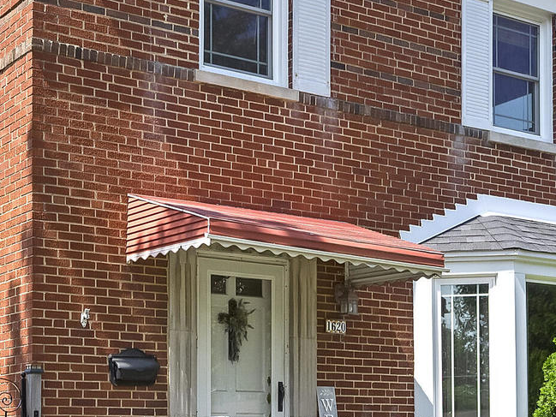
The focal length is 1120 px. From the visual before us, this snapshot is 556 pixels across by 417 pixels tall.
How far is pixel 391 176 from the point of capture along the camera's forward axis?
11.8 metres

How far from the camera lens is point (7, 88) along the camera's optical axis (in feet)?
32.1

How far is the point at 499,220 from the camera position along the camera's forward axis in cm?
1230

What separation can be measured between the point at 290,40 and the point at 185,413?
3.84 meters

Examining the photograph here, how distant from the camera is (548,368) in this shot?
10.4 m

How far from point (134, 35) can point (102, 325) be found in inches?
104

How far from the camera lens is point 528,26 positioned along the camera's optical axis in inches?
533

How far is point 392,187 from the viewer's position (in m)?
11.8

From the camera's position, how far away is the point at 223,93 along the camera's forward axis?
34.7ft

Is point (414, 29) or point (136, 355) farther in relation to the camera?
point (414, 29)

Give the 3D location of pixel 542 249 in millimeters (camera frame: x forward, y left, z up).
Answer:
(11754, -2710, -426)

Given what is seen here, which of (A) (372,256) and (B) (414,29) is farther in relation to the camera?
(B) (414,29)

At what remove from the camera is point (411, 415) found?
11408 mm

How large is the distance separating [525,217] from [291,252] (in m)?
4.63

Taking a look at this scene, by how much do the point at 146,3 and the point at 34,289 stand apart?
2.86m

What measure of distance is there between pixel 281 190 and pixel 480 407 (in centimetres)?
305

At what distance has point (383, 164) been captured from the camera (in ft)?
38.6

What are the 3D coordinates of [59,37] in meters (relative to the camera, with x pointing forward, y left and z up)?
(9.56, 1.88, 1.48)

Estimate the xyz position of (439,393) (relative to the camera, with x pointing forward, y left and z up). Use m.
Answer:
(11.53, -1.64, -1.89)

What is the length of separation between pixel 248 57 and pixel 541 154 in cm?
408
